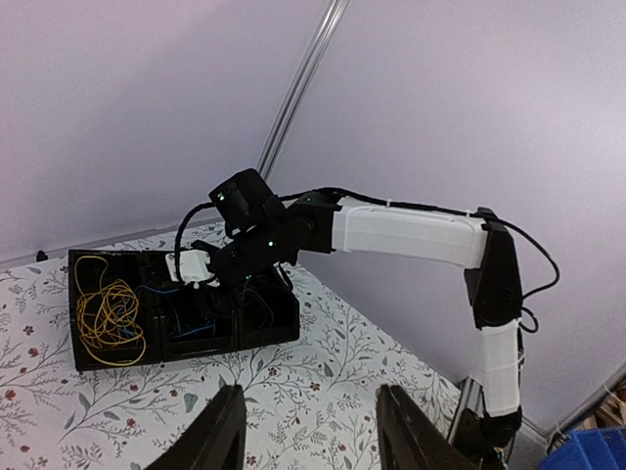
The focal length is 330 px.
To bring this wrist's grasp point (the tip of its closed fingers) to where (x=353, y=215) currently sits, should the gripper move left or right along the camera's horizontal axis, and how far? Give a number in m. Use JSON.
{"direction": "right", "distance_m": 0.049}

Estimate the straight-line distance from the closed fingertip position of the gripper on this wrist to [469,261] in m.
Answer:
0.318

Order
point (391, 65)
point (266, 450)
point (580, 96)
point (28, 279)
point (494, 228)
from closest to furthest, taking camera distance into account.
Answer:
point (494, 228)
point (266, 450)
point (28, 279)
point (580, 96)
point (391, 65)

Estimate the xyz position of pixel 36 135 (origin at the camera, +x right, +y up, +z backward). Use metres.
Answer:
(-0.414, 0.144, -0.373)

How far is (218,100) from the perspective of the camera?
0.637 meters

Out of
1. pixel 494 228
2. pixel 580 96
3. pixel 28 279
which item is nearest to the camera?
pixel 494 228

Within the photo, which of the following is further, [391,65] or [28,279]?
[391,65]

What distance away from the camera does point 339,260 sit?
830mm

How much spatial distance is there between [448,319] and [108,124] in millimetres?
790

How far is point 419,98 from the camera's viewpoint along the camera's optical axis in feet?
2.141

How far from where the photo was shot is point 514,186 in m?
0.579

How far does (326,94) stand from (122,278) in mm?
608

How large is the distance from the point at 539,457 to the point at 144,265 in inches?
35.06

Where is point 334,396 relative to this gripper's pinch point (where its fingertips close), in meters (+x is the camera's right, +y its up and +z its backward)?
(0.039, -0.223, -0.416)

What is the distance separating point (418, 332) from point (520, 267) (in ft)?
0.935

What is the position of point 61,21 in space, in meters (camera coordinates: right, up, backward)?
(-0.341, 0.287, -0.305)

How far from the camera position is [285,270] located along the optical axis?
765mm

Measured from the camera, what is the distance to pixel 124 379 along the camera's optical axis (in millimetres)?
372

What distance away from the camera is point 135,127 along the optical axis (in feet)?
1.707

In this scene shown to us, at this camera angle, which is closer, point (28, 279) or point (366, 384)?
point (28, 279)

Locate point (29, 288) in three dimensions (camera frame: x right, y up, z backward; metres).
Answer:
(-0.446, -0.092, -0.396)

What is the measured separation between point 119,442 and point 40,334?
19.5 centimetres

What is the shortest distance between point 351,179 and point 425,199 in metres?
0.182

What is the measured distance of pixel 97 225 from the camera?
0.565 metres

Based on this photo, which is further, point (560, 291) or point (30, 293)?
point (560, 291)

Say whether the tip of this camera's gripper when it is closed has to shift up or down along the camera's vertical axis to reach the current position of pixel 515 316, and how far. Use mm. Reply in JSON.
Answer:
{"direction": "down", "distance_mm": 56}

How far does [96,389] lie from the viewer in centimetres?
33.8
